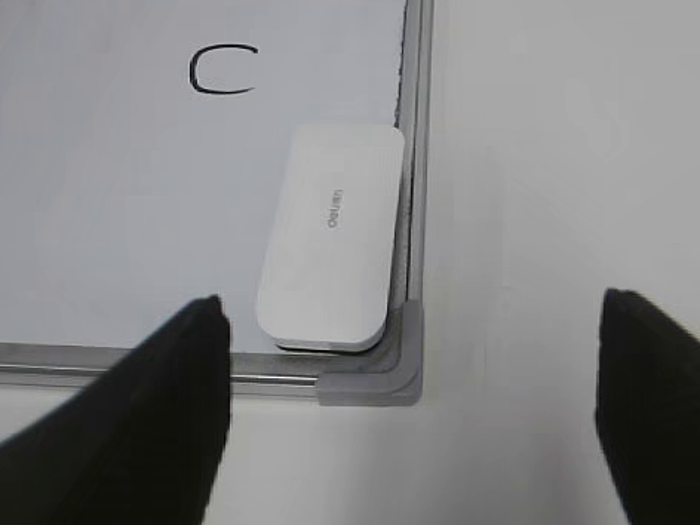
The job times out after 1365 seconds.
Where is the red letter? The letter in view is dark, not red, and it is on the upper left part of the board.
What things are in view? A framed whiteboard with a handwritten mark, a white rounded block on it, a pale surface, and two dark gripper fingers.
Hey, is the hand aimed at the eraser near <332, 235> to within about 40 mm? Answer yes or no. No.
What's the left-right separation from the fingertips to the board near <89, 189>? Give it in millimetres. Left 172 mm.
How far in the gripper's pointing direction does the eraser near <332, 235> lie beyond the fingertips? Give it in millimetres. ~214 mm.
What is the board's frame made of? Metal, with a plastic corner piece
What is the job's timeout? 1365 seconds
